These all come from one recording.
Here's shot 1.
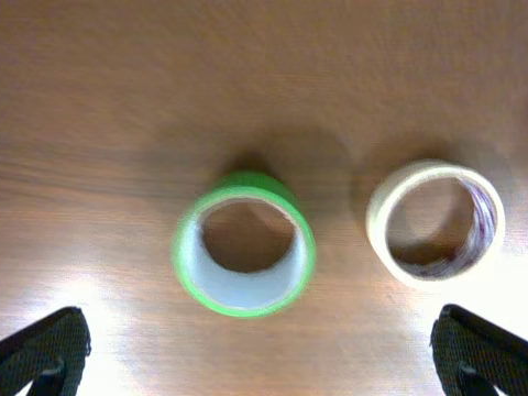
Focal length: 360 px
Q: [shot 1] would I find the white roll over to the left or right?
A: Right
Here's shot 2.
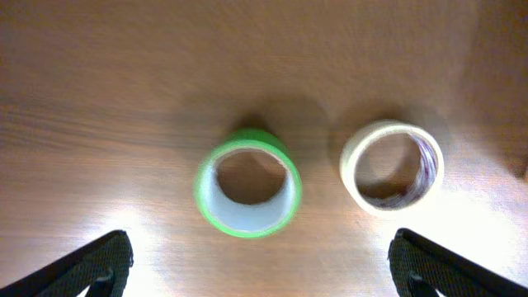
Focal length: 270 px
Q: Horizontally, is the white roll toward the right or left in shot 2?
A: Right
